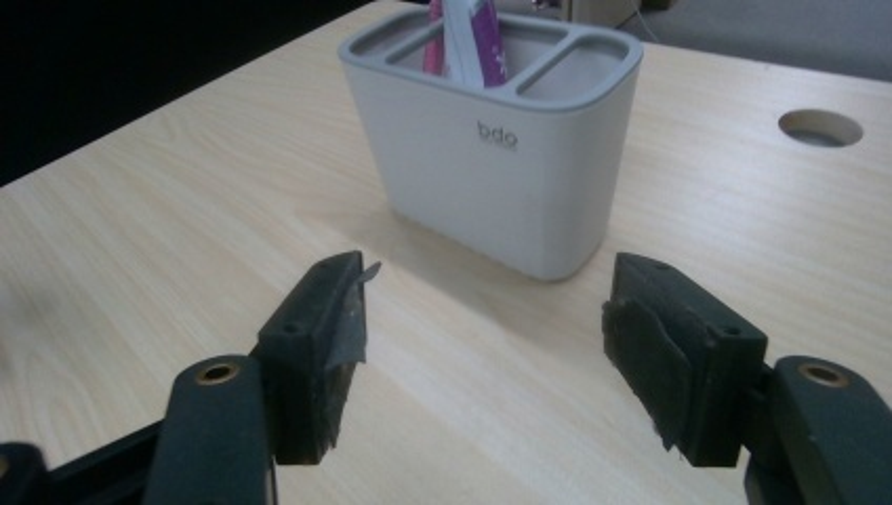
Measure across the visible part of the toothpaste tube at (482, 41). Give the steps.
Physical span ≈ 2.9 cm
Endpoints: (447, 44), (502, 40)
Span in the image = √((502 - 447)² + (44 - 40)²) = 55 px
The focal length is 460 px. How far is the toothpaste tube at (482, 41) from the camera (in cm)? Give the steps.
Depth = focal length × physical span / span in the image = 460 × 2.9 / 55 = 24.3 cm
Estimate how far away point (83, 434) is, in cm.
23.7
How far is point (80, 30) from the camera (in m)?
0.519
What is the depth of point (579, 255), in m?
0.251
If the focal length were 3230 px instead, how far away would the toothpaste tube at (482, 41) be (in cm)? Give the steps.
Depth = focal length × physical span / span in the image = 3230 × 2.9 / 55 = 170.3 cm
